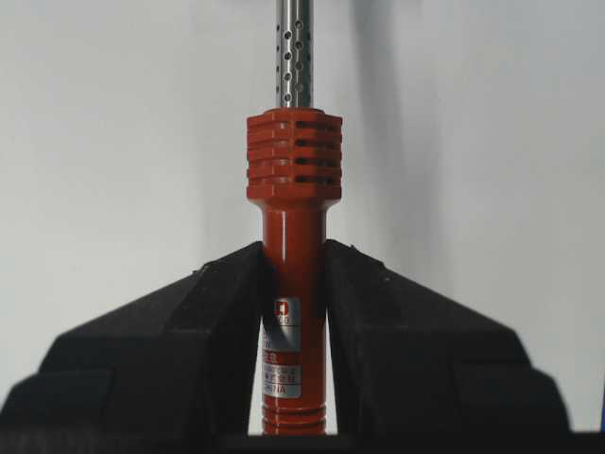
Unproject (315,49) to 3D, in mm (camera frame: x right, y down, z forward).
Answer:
(5, -61, 202)

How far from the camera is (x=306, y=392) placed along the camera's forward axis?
0.488 feet

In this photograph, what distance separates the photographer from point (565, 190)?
0.704ft

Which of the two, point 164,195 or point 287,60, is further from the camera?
point 164,195

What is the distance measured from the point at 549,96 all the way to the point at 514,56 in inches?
0.72

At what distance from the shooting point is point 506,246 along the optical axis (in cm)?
21.7

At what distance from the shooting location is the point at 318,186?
149mm

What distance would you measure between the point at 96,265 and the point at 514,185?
0.148 metres

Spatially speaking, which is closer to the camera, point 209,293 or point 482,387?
point 482,387

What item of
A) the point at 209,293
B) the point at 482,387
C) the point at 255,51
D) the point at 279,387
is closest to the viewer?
the point at 482,387

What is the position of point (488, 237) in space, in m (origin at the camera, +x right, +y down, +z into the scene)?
(0.067, 0.001, 0.216)

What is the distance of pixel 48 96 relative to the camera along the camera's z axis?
0.201 meters

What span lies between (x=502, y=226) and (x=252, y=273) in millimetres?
117

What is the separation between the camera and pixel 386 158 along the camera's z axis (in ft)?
0.688

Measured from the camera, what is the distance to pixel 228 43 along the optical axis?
0.658ft

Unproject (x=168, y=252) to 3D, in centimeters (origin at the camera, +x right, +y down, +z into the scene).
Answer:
(-4.5, 0.6, 21.3)

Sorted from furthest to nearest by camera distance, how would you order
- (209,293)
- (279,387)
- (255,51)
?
1. (255,51)
2. (279,387)
3. (209,293)

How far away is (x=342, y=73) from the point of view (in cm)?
20.4

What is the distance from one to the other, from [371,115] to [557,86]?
6.4cm

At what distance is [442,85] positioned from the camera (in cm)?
20.6

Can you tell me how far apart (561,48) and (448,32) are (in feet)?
0.128

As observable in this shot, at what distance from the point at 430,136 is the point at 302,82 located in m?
0.069

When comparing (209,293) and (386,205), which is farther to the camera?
(386,205)
